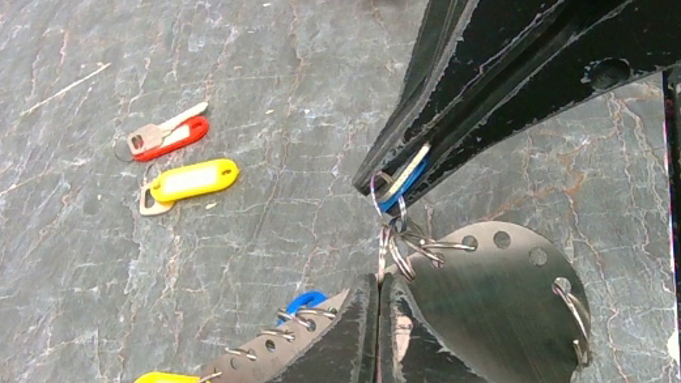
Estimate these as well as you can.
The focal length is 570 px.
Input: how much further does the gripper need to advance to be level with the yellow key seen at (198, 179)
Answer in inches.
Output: about 5.1 in
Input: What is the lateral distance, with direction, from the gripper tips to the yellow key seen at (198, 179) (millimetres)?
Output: 101 mm to the left
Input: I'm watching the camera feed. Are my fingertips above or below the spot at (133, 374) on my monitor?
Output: above
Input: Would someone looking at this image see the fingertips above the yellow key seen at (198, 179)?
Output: no
